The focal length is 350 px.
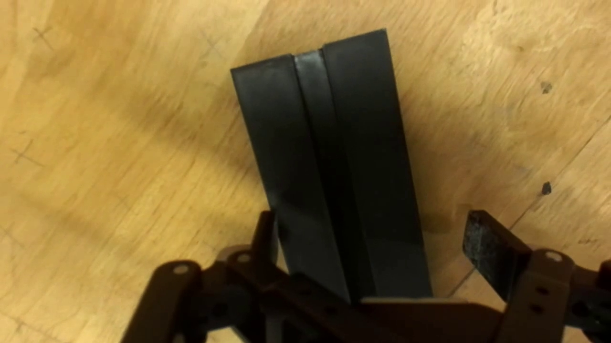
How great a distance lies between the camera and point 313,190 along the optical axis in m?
0.153

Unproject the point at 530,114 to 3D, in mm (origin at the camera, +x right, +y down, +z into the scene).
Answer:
(101, -27, 158)

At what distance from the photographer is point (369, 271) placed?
165 millimetres

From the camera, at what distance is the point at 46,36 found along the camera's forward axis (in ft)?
0.502

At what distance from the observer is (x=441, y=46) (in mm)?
151

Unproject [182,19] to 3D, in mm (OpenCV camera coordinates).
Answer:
(-53, -66, 150)

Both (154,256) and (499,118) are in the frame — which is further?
(154,256)

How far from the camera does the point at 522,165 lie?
16.4 cm

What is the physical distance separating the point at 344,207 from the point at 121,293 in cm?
12.8

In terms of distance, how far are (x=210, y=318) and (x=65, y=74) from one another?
0.128 m

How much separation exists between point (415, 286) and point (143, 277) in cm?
13.8

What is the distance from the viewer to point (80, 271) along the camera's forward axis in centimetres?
18.3

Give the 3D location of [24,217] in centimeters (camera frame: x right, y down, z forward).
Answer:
(-14.1, 2.2, 17.5)

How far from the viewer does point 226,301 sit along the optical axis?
0.113 metres

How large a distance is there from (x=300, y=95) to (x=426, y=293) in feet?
0.363

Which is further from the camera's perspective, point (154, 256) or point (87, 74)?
point (154, 256)

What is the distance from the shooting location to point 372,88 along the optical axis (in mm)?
143

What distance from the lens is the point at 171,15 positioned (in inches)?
5.90

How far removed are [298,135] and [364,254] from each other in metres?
0.064

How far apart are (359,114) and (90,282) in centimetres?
16.3
